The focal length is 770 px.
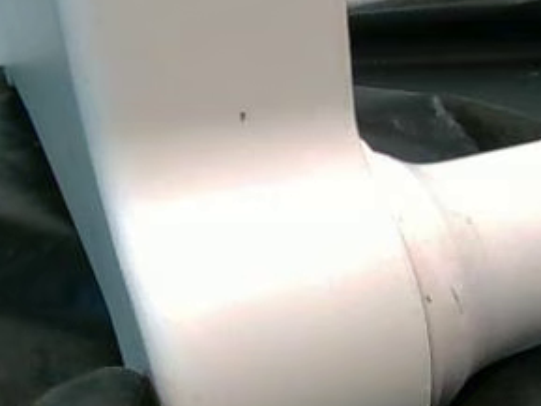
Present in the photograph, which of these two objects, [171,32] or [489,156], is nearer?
[171,32]

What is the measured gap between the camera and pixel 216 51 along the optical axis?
95 mm

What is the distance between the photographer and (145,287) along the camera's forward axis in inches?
3.64

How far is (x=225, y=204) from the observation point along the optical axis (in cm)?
9.9

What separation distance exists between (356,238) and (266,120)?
19mm

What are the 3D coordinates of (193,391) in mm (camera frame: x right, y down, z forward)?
(-9, 23, 91)

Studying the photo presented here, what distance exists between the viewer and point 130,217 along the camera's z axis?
0.10 m

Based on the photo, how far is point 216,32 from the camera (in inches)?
3.71

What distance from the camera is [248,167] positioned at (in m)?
0.10

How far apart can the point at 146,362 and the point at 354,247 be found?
1.19 inches

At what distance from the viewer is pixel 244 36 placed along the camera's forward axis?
0.10m

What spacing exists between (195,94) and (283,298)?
0.03m

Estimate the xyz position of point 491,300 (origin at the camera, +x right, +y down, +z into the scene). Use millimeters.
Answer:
(33, 15, 111)

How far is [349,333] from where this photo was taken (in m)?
0.10

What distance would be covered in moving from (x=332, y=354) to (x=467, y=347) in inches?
0.97

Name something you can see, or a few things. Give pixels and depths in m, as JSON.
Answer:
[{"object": "joint", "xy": [281, 339], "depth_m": 0.093}]
